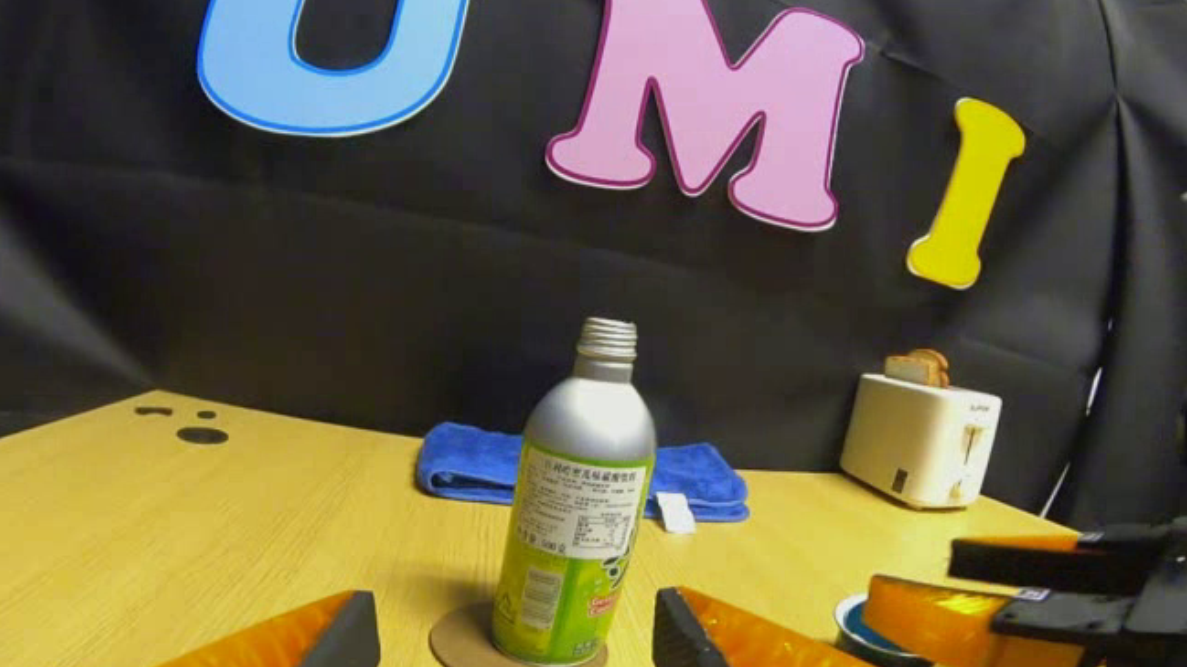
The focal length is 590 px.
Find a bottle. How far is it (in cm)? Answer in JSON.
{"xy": [589, 443], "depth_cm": 23.6}
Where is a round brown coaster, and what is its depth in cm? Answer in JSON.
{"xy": [469, 653], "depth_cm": 25.6}
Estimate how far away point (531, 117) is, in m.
0.544
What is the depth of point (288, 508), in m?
0.402
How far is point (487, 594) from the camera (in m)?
0.327
